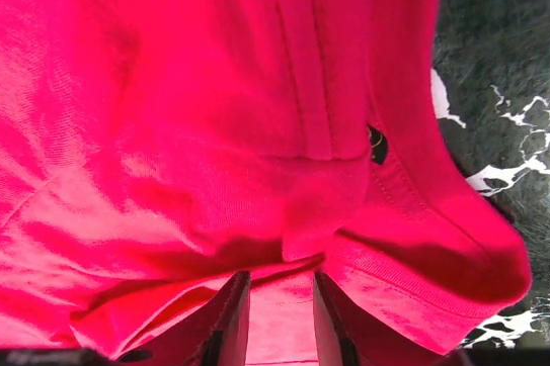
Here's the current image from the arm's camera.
how far sideways is the red fabric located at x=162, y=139 from the tool tip
I need it in metres. Tell me briefly.
Estimate: 0.031 meters to the left.
What is the forward (approach-axis) distance from the jaw tips to the red fabric? I need it in metres. Tell me briefly.
Roughly 0.006 meters.
